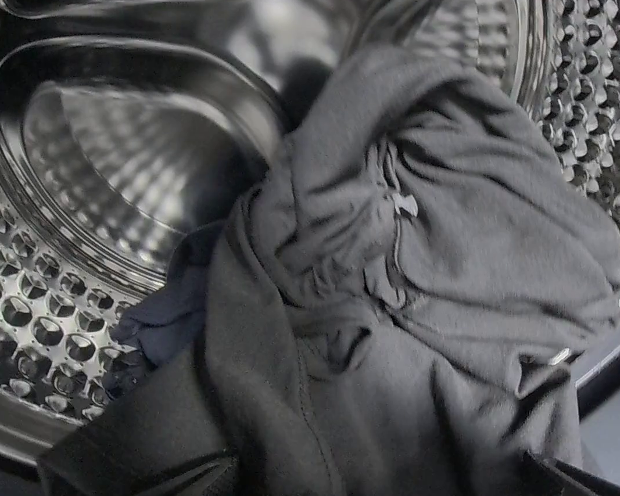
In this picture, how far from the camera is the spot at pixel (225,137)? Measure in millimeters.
236 millimeters
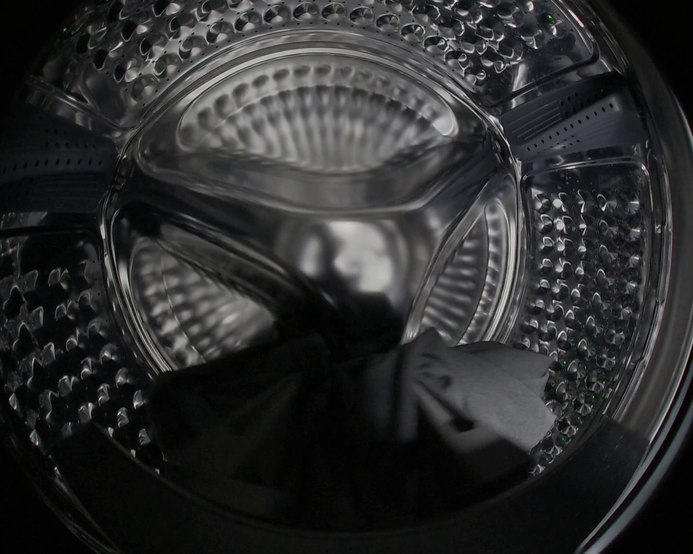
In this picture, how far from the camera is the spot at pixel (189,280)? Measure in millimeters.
131 millimeters
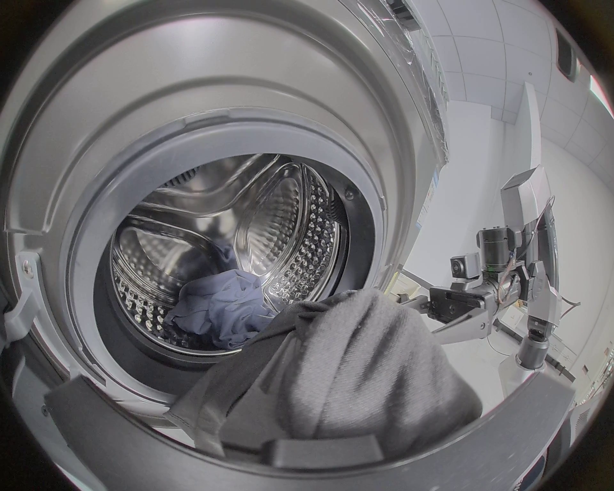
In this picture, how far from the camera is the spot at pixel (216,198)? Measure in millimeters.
310 millimeters
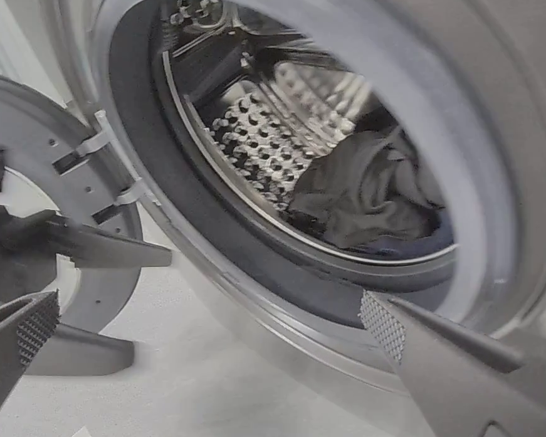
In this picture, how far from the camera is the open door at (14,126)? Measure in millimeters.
252 millimeters
